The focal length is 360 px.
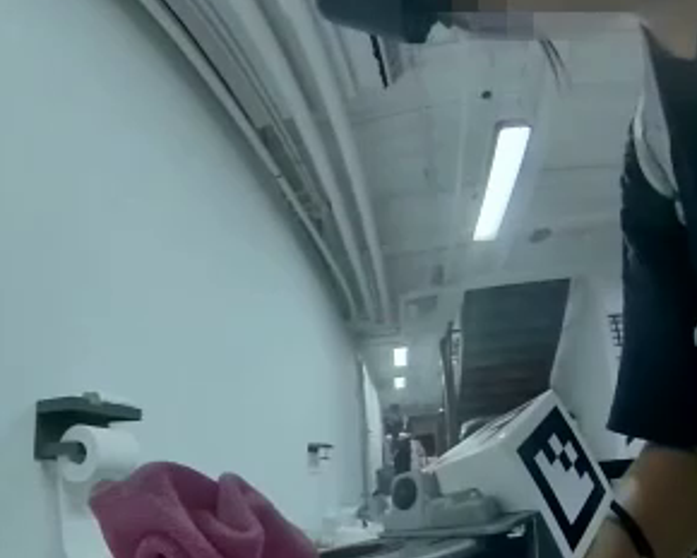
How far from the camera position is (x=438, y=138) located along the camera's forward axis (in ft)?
8.325

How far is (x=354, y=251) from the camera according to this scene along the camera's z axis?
2.876 m

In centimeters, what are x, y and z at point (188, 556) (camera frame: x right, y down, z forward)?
(-4.1, 8.1, 7.9)

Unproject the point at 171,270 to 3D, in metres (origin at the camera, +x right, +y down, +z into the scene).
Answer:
(-0.447, -0.042, 0.903)

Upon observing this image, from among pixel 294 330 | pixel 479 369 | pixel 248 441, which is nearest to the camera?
pixel 248 441

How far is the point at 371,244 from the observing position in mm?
2824

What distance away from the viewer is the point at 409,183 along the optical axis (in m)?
2.882

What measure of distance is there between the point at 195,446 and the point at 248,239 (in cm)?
98.9

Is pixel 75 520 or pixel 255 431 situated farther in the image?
pixel 255 431

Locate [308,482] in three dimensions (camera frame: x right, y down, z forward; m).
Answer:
(-0.141, 1.013, 1.699)

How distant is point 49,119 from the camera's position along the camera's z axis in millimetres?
599

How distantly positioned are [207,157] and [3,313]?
112.5cm

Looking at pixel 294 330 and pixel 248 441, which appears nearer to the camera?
pixel 248 441

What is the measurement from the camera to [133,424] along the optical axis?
0.592 m

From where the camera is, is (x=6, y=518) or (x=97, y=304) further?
(x=97, y=304)

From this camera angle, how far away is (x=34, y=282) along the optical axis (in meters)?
0.456

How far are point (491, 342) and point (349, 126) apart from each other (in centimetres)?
338.0

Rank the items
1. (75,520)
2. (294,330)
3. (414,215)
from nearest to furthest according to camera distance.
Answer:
(75,520), (294,330), (414,215)

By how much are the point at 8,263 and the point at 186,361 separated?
52.4cm

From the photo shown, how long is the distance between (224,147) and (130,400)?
4.254 feet

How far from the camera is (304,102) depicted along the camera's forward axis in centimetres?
169.7

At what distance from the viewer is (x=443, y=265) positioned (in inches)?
150.10

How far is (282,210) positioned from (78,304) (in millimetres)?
1856
